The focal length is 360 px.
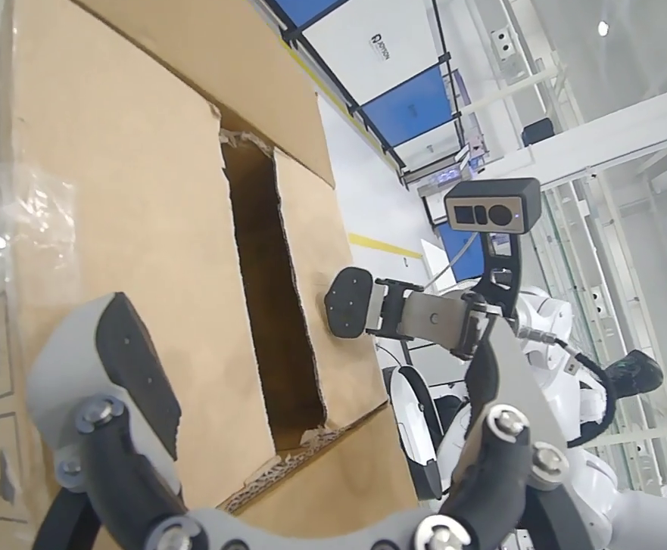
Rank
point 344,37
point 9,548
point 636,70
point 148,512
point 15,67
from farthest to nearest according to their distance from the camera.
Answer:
point 636,70 → point 344,37 → point 15,67 → point 9,548 → point 148,512

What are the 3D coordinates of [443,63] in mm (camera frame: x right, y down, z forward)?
(1078, -2087, 3742)

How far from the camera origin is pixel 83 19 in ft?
0.51

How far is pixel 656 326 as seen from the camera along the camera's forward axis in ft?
18.74

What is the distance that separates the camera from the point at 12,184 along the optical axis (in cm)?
11.0

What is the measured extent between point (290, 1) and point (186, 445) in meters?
3.19

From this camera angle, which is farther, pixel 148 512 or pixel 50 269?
pixel 50 269

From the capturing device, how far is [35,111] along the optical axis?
12.3 centimetres

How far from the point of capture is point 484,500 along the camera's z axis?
65mm

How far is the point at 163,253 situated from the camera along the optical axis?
16.0 cm

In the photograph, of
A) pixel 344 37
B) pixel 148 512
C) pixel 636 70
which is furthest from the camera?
pixel 636 70

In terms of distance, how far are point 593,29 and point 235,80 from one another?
7.04 m

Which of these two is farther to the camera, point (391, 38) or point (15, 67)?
point (391, 38)

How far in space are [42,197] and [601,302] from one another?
7.31 meters

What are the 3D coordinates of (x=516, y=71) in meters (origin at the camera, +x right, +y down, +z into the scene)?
(2.699, -3.011, 5.593)

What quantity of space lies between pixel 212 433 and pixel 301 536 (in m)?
0.08

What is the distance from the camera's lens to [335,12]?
2824mm

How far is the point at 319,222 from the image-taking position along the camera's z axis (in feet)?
1.14

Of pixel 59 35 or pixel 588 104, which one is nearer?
pixel 59 35

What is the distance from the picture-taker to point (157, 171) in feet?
0.56

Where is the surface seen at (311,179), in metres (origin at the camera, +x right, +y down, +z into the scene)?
(-0.021, -0.092, 0.358)

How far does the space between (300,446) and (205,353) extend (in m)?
0.10

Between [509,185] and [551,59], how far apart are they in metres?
6.77
